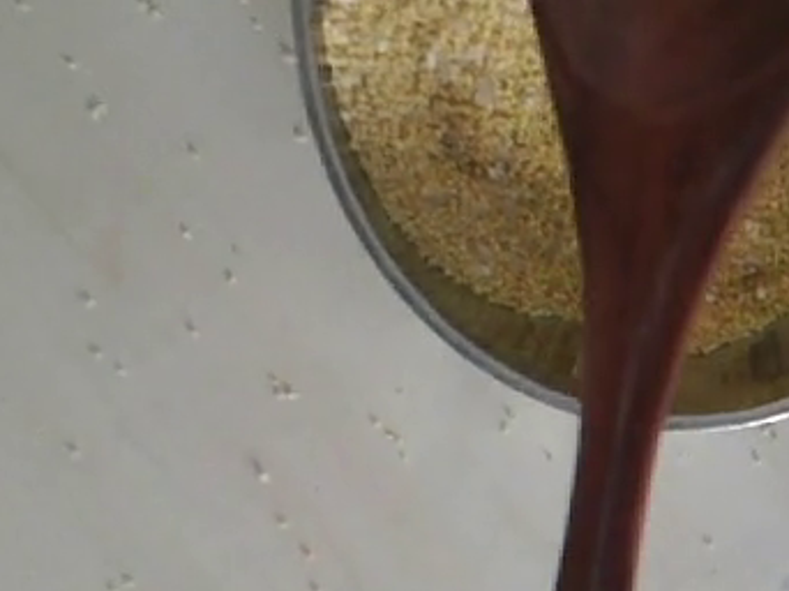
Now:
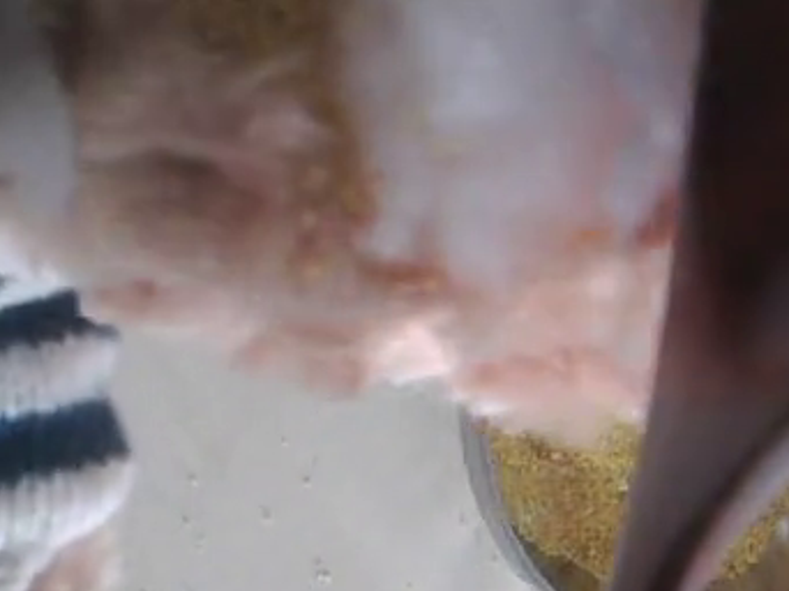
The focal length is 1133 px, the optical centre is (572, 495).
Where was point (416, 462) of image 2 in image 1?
hidden
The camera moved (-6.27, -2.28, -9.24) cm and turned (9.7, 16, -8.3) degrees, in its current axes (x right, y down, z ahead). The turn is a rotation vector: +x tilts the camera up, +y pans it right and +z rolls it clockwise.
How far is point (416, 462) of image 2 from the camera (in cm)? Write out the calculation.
In image 1: hidden, so can't triangulate
Depth: about 33.7 cm
